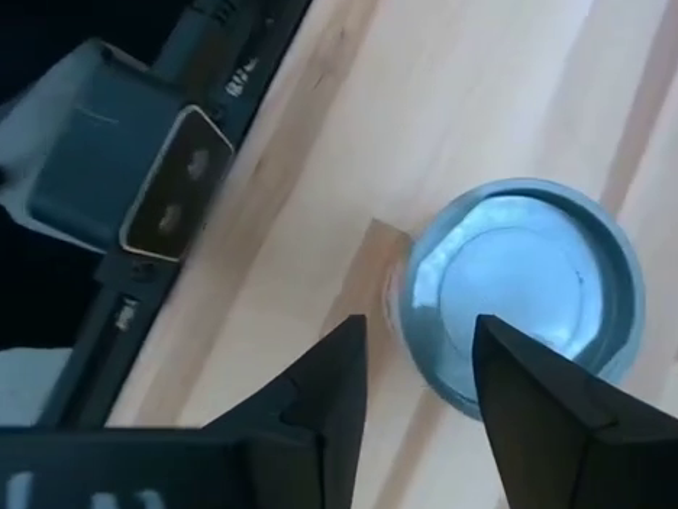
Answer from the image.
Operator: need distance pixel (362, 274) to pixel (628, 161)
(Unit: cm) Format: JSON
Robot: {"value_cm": 11.2}
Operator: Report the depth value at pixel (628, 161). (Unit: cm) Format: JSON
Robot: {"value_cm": 17.4}
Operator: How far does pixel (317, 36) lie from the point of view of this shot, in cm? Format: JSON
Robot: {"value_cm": 17.7}
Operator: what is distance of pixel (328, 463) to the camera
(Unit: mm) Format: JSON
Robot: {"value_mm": 62}
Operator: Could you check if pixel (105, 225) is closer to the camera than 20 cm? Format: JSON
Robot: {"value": true}
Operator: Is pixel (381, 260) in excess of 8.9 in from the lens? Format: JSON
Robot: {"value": false}
